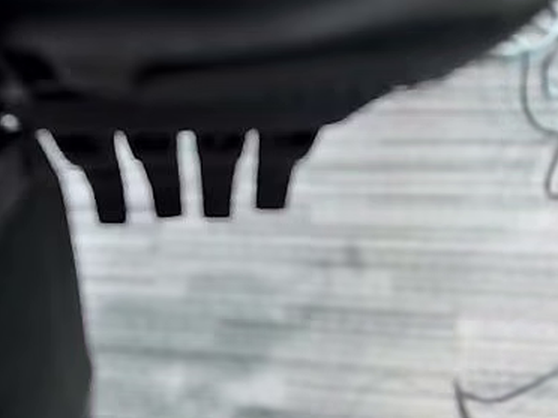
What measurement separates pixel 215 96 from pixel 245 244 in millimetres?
564

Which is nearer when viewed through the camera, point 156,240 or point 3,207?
point 3,207

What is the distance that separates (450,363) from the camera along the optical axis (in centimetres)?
56.0

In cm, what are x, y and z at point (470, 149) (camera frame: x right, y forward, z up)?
(26.4, 67.8, 8.4)

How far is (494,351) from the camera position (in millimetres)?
567

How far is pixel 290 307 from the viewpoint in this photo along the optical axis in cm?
58.7

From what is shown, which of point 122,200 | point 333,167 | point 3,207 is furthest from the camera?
point 333,167

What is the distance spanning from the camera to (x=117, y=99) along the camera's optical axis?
6.3cm

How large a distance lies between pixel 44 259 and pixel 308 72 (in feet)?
0.187

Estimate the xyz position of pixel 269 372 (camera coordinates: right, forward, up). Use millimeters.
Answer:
(-13, 555, -202)

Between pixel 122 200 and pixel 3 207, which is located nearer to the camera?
pixel 3 207

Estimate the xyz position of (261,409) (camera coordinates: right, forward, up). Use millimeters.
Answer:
(-22, 537, -241)

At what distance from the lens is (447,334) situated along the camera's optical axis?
0.574 meters

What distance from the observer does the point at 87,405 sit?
10.2 cm

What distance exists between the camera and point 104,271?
0.606m

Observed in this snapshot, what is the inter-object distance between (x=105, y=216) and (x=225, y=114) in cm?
7.5

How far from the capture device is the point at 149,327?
576 millimetres

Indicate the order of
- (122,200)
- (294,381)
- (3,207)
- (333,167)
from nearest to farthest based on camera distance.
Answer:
(3,207)
(122,200)
(294,381)
(333,167)

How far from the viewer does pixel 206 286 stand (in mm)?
598

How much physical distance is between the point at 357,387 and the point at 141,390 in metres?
0.265

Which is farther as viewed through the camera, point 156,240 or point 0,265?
point 156,240

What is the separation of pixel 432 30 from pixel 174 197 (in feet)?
0.314
